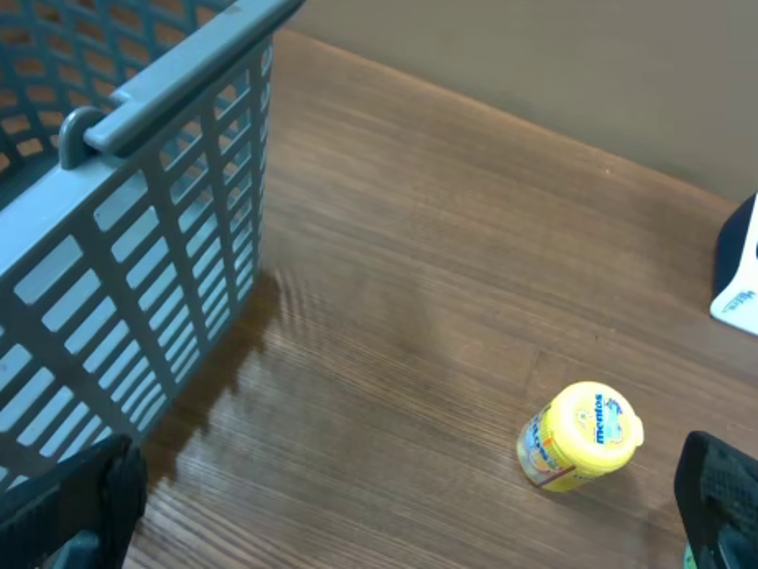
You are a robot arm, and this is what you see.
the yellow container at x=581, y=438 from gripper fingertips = 265 millimeters
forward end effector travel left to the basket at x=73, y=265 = 104 millimeters
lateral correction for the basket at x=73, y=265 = left
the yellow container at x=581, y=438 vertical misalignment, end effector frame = 163 millimeters down
